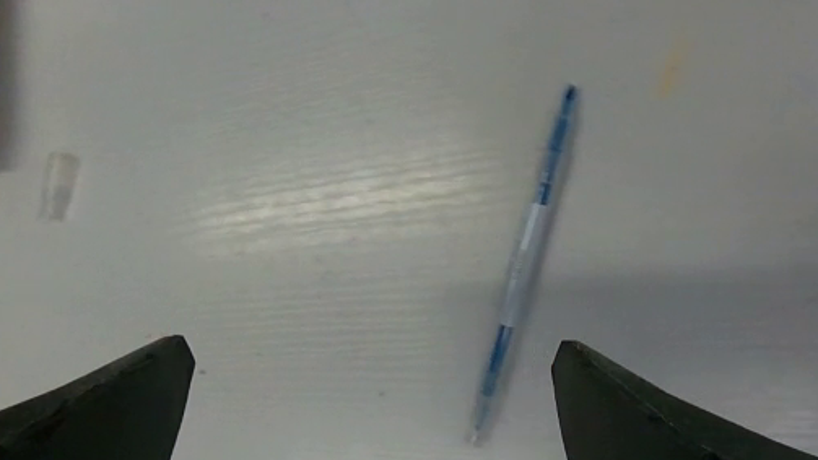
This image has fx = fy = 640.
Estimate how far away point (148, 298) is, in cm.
30.3
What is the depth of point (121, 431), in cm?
11.5
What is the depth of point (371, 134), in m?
0.260
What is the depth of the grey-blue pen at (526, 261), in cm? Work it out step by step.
True size ≈ 14.1 cm
Edge pixels: (471, 440), (578, 96)
Size in the image = √((578 − 471)² + (440 − 96)²) = 360 px
Distance = focal length × true size / size in the image = 640 × 14.1 / 360 = 25.1 cm
